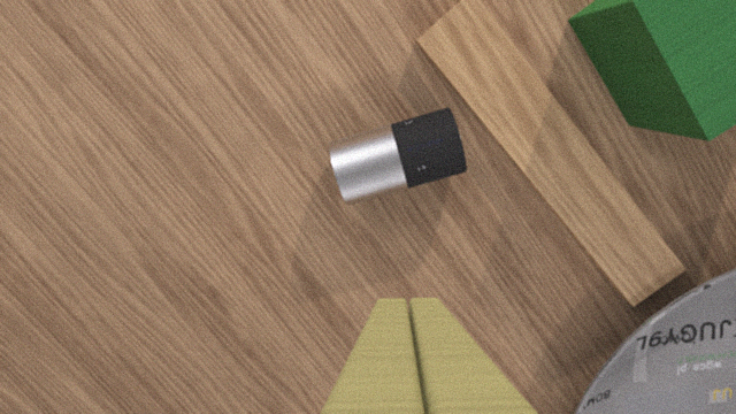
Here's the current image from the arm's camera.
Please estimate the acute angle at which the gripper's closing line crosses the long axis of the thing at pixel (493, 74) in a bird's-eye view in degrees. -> 49
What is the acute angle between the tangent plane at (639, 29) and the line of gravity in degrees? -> 0
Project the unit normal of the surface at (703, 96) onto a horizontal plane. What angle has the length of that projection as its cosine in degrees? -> 90
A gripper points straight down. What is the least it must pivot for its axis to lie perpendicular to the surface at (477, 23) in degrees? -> 0
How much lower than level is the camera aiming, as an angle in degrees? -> 75
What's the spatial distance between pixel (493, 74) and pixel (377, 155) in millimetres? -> 70
